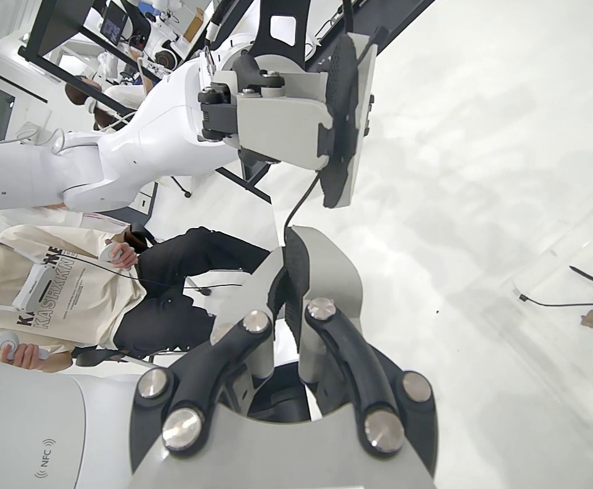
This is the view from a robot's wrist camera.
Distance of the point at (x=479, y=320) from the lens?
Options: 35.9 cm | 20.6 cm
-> 20.6 cm
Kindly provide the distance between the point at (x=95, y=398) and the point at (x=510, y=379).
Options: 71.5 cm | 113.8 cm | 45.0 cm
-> 45.0 cm
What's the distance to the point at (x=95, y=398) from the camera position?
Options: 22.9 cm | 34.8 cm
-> 34.8 cm
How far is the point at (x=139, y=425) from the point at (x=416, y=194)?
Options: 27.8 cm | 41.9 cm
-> 27.8 cm
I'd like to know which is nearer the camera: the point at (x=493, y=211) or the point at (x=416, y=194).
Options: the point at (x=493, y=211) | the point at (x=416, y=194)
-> the point at (x=493, y=211)
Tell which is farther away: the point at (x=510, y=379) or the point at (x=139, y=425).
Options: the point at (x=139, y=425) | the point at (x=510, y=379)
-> the point at (x=510, y=379)
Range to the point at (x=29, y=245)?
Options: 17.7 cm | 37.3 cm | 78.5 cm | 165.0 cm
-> 78.5 cm
